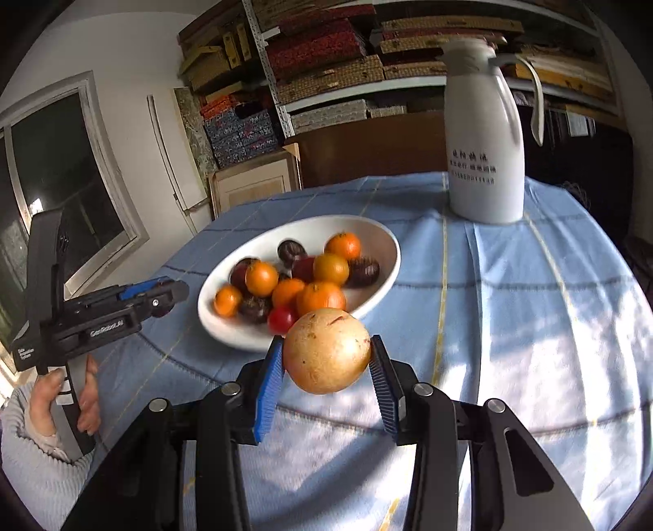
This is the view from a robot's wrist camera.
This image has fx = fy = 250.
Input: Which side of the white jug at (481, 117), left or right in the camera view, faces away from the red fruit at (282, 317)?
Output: right
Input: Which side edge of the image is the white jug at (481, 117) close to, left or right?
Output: right
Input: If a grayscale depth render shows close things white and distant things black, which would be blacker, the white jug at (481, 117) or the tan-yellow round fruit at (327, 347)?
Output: the white jug
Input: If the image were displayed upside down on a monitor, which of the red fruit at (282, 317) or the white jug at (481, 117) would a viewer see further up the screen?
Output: the red fruit
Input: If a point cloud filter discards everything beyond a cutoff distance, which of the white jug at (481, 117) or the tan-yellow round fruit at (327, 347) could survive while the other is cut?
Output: the tan-yellow round fruit
